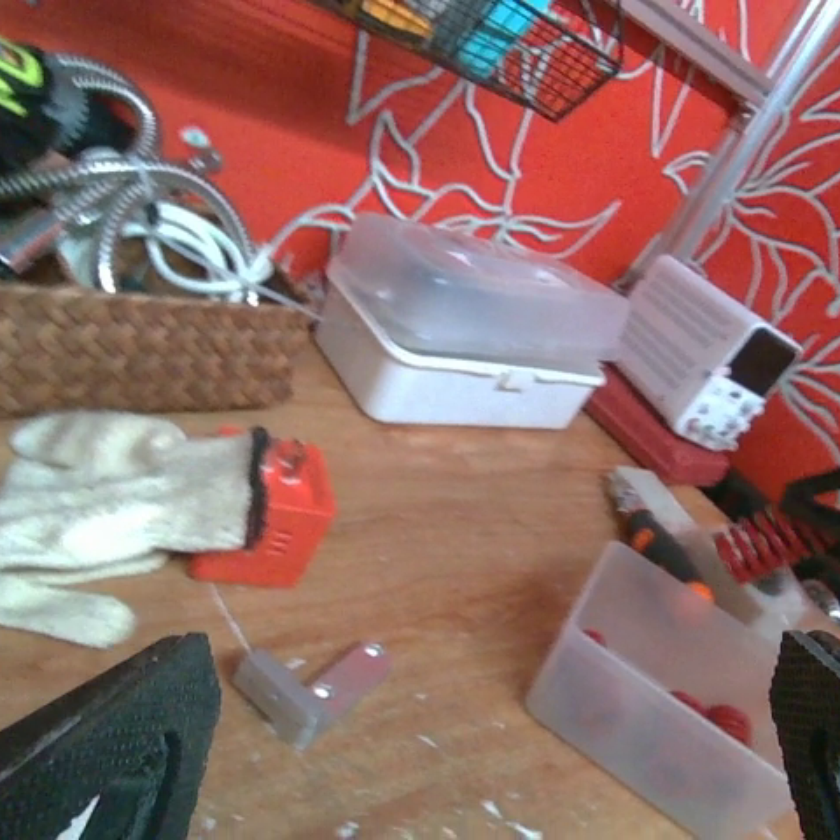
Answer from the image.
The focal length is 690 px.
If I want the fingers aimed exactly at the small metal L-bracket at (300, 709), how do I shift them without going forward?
Left 8.6 cm, then down 17.0 cm

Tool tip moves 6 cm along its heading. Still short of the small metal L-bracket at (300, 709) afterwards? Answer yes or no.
Yes

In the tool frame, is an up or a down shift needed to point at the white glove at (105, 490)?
Down

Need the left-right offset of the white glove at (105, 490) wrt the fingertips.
Left 18.6 cm

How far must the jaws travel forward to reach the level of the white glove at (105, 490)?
20.4 cm

